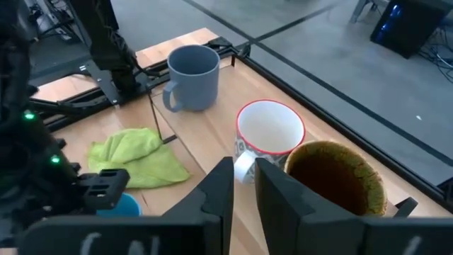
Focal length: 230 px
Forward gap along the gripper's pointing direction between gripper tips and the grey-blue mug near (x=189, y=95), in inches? 11.3 inches.
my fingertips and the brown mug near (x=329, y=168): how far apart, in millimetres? 205 millimetres.
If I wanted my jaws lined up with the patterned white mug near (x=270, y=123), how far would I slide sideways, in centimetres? Right: 4.5 centimetres.
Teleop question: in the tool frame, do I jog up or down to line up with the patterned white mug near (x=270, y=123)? Down.
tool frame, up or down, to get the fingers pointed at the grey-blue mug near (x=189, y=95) Down.
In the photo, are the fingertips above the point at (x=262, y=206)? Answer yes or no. Yes.
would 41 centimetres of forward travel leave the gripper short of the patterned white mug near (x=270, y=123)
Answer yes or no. No.
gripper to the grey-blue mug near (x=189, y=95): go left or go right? Left.
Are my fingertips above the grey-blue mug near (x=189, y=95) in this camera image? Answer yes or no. No.
